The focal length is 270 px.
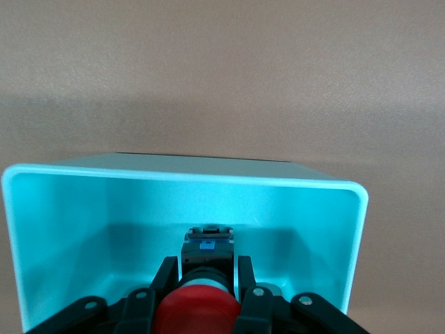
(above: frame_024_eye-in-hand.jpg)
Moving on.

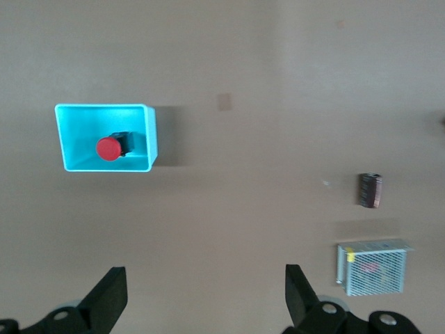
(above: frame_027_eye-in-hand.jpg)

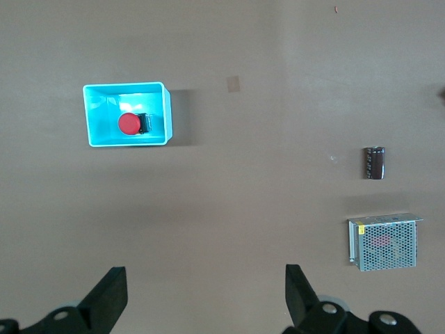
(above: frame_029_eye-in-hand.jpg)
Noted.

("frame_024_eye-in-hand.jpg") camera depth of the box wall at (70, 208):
5.6 inches
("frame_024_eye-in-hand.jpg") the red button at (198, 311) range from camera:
4.2 inches
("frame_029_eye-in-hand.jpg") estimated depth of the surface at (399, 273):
22.7 inches
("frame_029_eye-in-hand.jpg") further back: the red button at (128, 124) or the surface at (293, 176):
The surface at (293, 176)
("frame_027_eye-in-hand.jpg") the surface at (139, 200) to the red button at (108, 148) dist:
5.7 inches
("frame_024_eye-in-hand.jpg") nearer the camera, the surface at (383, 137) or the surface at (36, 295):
The surface at (36, 295)
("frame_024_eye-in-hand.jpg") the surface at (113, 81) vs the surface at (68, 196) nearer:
The surface at (68, 196)
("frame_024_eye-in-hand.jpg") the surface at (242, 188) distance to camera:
7.1 inches
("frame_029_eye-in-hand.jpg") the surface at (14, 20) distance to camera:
20.6 inches
